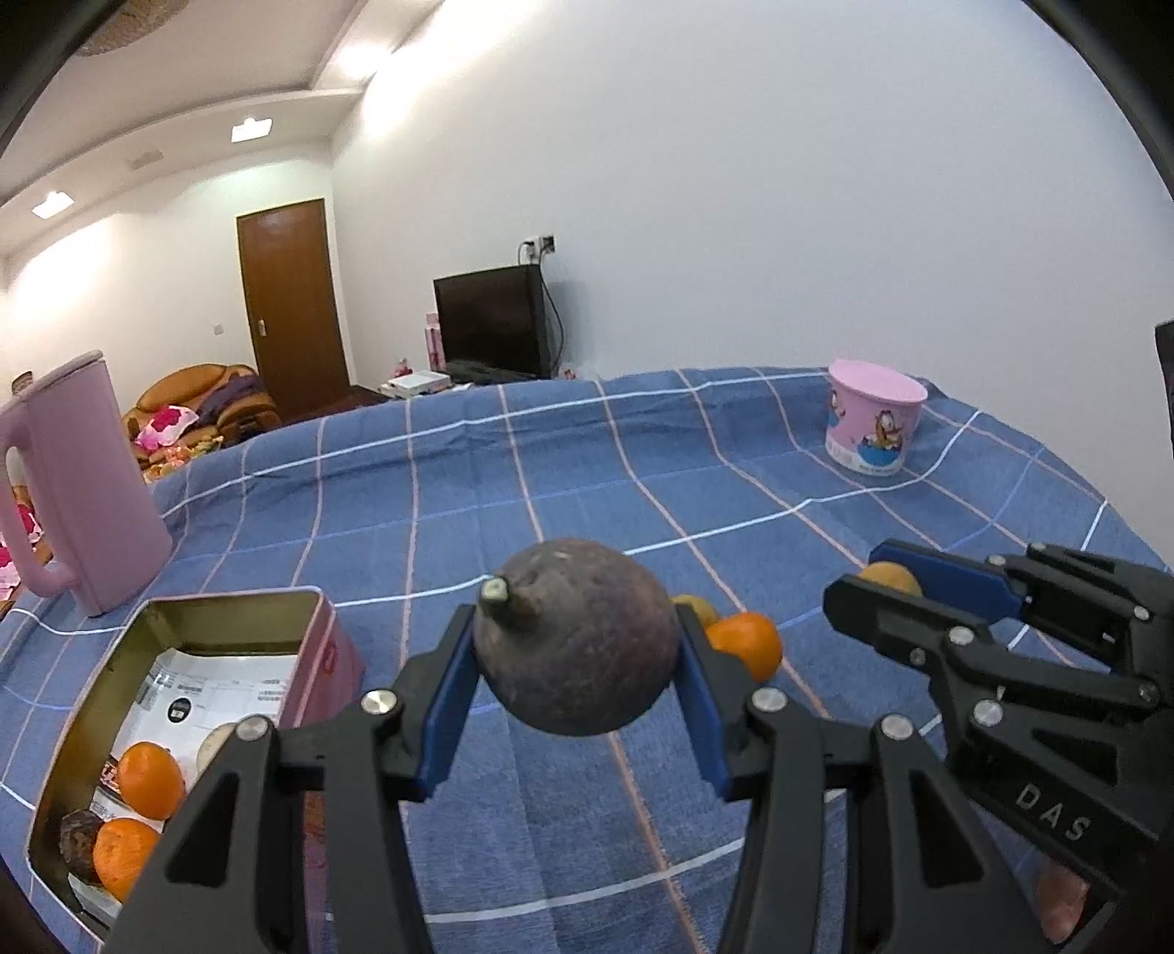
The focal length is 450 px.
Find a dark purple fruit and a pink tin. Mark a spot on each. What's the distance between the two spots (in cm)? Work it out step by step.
Dark purple fruit: pixel (577, 634), depth ≈ 8.6 cm
Pink tin: pixel (878, 402), depth ≈ 31.2 cm
Difference in the image plane ≈ 28.2 cm
Depth difference = 31.2 - 8.6 = 22.6 cm
Straight-line distance = √(difference in the image plane² + depth difference²) = √(28.2² + 22.6²) = 36.1 cm
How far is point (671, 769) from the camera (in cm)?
15.0
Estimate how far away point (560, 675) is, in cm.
8.5
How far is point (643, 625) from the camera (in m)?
0.090
